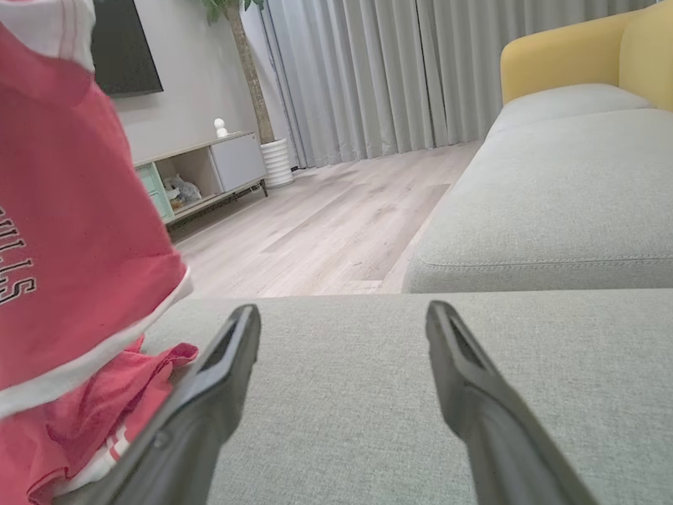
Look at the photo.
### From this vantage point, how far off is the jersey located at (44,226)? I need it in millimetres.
From the lens, the jersey located at (44,226) is about 260 millimetres away.

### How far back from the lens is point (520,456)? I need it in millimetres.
Seen from the camera, point (520,456) lies at a depth of 65 millimetres.

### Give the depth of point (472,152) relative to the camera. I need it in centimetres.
Measured from the camera, point (472,152) is 289.7 centimetres away.

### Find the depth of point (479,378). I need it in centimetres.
Along the camera's viewing axis, point (479,378) is 8.1 centimetres out.

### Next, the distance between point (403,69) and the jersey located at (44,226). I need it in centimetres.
Measured point to point, point (403,69) and the jersey located at (44,226) are 351.7 centimetres apart.

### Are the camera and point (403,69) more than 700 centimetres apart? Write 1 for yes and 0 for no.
0

